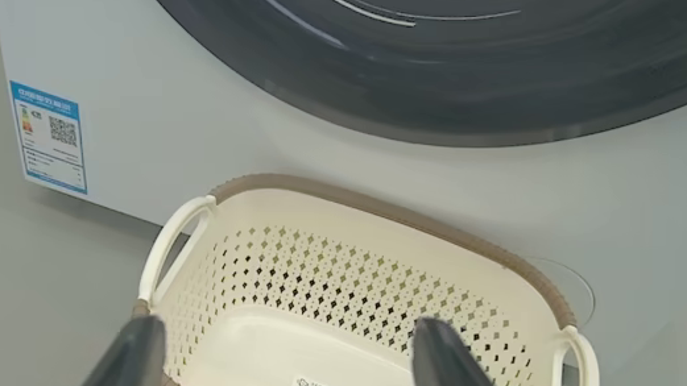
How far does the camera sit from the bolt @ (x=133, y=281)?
Not in this picture.
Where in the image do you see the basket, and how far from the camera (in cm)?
(x=369, y=206), 50.4cm
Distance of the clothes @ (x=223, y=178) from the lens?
Not found.
